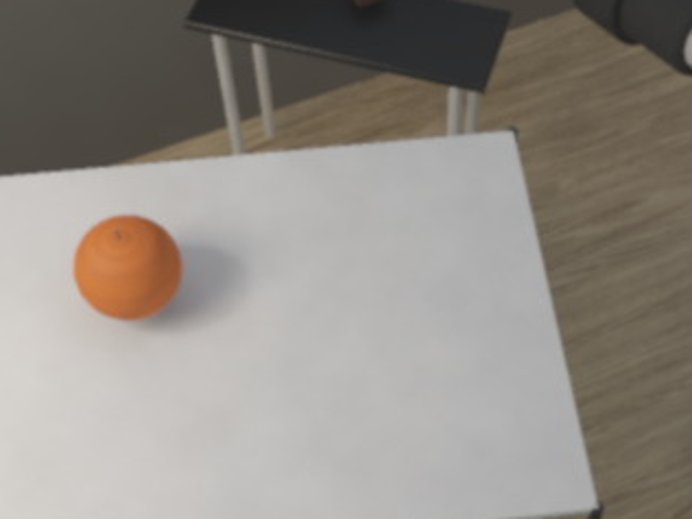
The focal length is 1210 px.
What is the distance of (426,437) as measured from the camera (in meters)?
0.788

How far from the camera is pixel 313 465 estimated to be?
780mm

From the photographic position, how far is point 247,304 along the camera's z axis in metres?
0.855

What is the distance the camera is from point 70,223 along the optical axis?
0.902 m

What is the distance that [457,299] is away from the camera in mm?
850

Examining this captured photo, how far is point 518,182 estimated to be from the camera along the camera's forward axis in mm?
910
